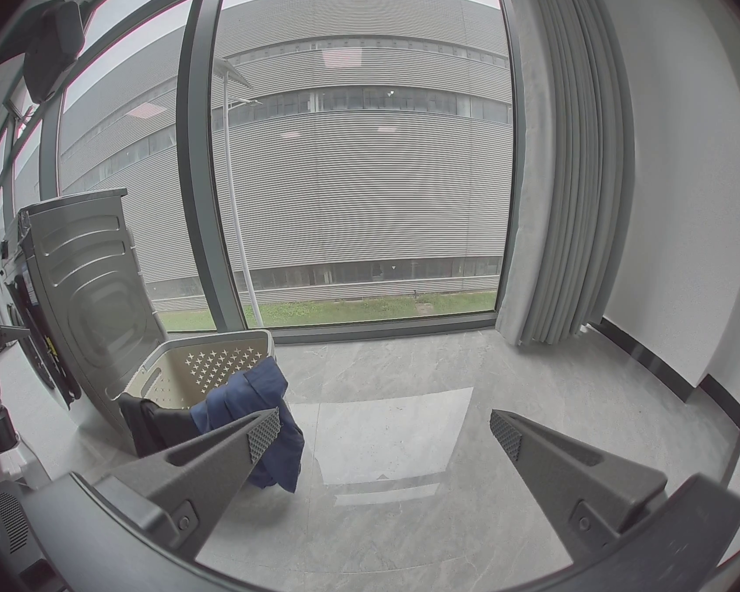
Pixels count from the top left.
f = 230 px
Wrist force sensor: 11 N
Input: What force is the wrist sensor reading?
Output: 11 N.
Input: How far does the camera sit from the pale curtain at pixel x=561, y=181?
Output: 655 millimetres.
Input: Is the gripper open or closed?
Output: It is open.
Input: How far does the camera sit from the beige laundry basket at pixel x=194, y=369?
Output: 581 millimetres.
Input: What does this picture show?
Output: A robot gripper points into a room with a shiny tiled floor, where a laundry basket with clothes hanging over its edge stands near large windows facing a building.
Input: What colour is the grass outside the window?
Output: Green.
